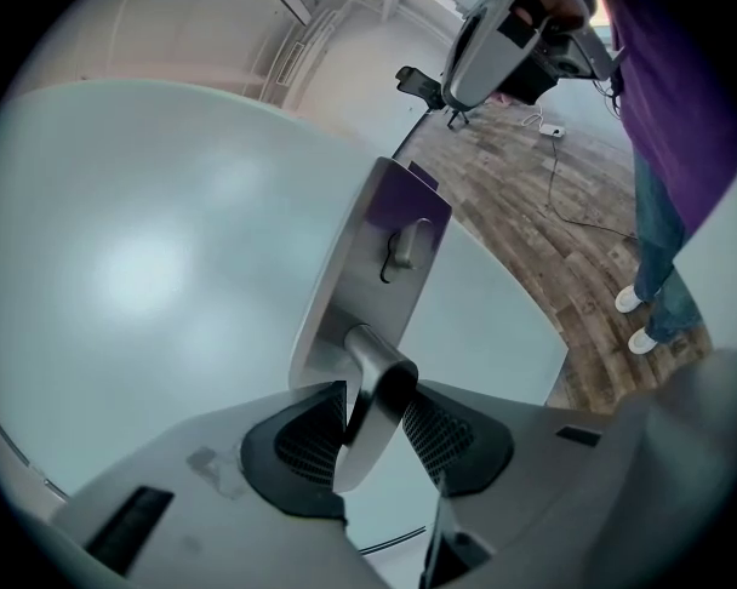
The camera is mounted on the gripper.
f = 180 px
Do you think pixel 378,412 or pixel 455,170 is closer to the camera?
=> Going with pixel 378,412.
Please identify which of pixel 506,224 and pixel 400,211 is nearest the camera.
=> Pixel 400,211.
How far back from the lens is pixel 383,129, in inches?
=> 135.5 in or so.
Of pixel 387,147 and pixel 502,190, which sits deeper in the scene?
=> It would be pixel 387,147.
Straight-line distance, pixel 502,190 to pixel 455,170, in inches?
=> ~34.1 in
